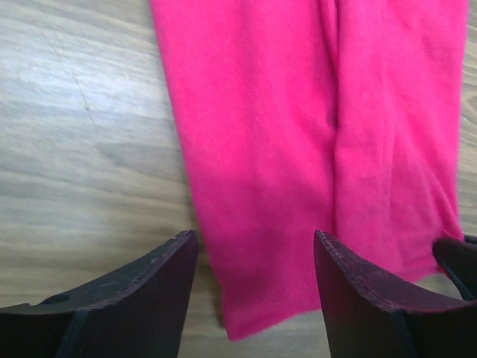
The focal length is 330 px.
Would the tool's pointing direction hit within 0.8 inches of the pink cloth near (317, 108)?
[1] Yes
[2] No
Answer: [2] No
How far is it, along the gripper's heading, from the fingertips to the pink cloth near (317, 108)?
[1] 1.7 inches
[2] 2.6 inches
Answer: [2] 2.6 inches
